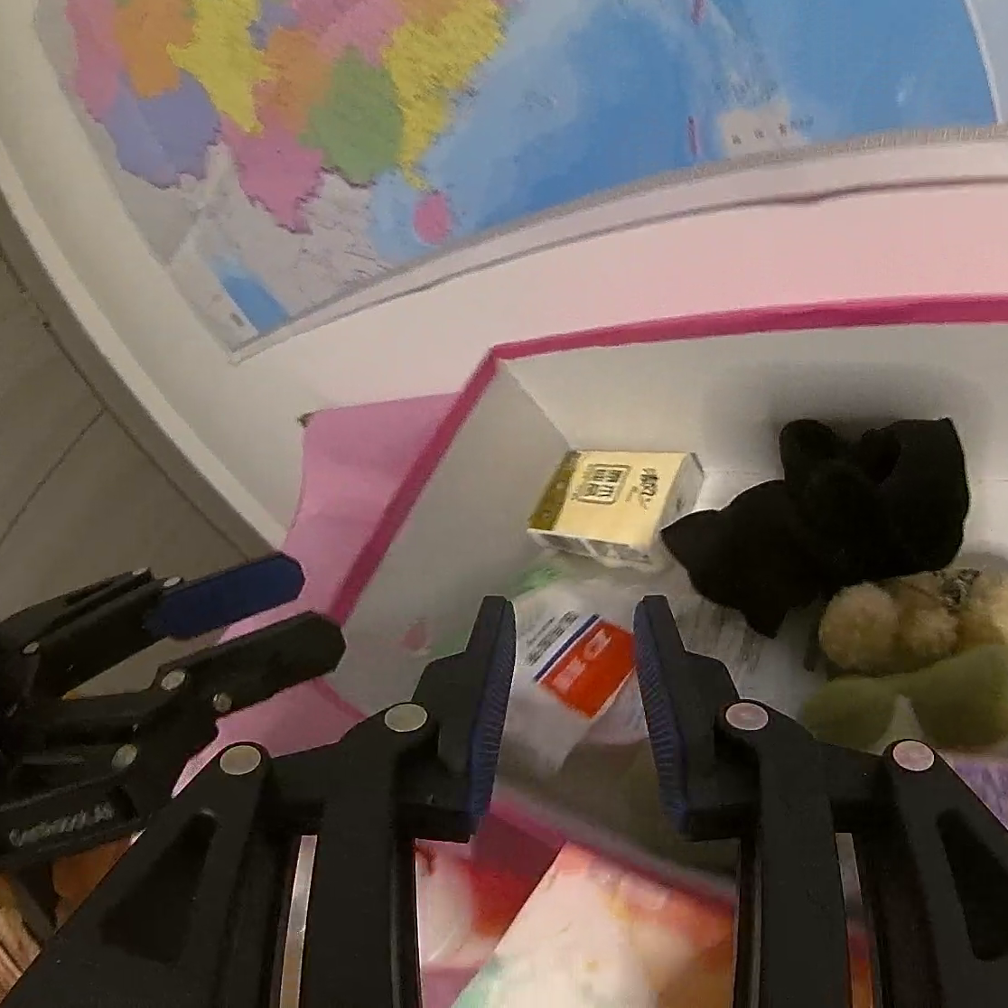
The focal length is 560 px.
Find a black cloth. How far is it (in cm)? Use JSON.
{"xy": [880, 504], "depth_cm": 14.5}
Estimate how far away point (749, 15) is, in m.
0.134
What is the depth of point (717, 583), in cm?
17.1
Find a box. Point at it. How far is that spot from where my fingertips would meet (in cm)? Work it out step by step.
Where the fingertips would meet: at (580, 622), depth ≈ 12.9 cm
Box: at (609, 504), depth ≈ 25.8 cm
Ahead = object depth - fingertip depth = 25.8 - 12.9 = 12.9 cm
Right of the fingertips ≈ 1.4 cm
Down from the fingertips ≈ -2.0 cm
Straight-line distance = sqrt(ahead^2 + right^2 + down^2) = sqrt(12.9^2 + 1.4^2 + (-2.0)^2) = 13.1 cm
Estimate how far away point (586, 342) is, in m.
0.232
